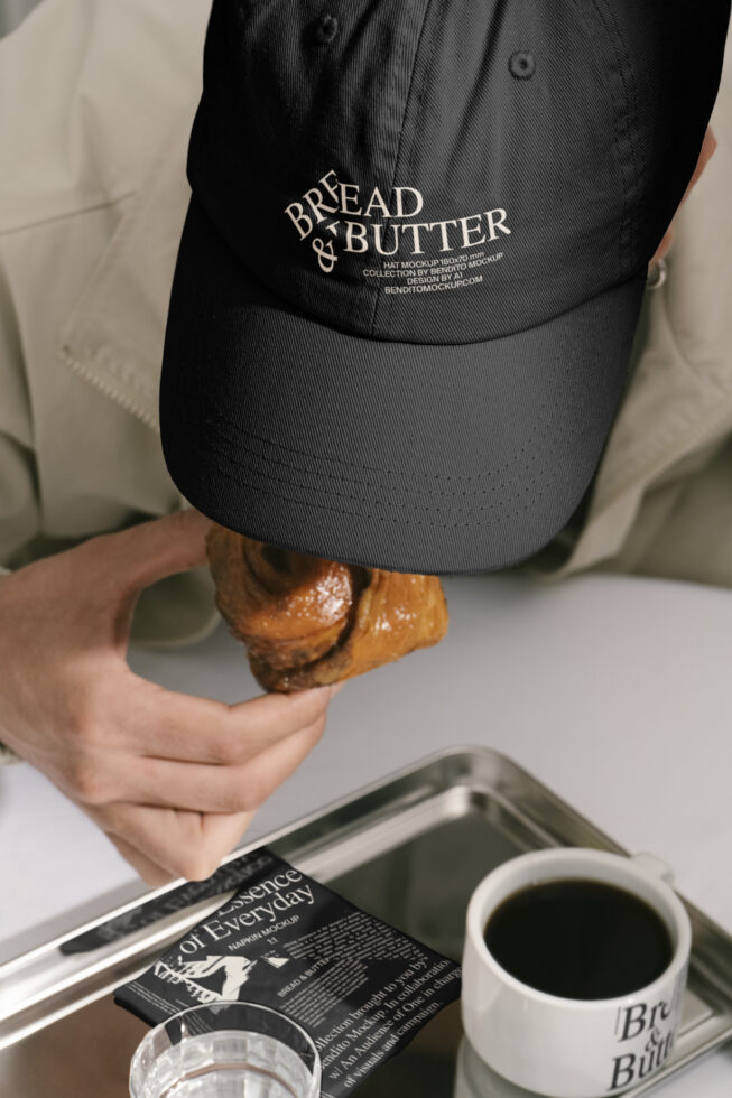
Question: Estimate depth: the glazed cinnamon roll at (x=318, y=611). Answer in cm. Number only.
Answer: 78.1

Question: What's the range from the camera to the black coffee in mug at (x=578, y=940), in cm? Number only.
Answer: 72.0

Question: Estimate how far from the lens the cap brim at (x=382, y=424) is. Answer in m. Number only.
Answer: 0.703

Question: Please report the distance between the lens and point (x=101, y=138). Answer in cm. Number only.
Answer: 90.6

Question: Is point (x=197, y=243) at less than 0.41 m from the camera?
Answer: no

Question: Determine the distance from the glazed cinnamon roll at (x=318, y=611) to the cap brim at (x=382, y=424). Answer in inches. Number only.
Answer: 4.3

